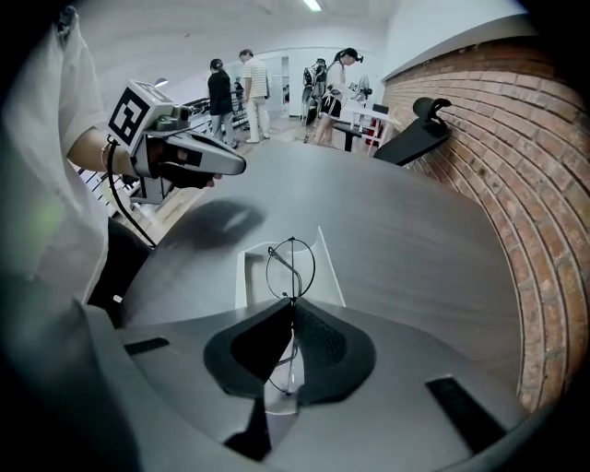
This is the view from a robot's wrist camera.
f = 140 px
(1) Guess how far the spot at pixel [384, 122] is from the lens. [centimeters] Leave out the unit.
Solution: 105.4
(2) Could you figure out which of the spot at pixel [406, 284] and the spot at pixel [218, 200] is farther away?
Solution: spot at pixel [218, 200]
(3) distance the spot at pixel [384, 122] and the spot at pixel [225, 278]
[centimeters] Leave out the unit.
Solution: 182.9
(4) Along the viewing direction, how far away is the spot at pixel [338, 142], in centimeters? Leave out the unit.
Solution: 232.3
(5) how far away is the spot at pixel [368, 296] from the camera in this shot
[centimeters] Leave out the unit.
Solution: 15.2
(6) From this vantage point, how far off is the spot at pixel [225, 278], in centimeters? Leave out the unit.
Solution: 16.8
